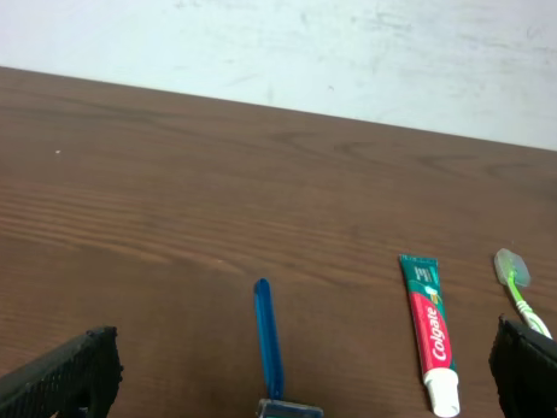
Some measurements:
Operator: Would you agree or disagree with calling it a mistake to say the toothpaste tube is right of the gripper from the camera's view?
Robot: disagree
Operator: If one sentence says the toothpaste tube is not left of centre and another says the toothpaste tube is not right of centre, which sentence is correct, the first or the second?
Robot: the first
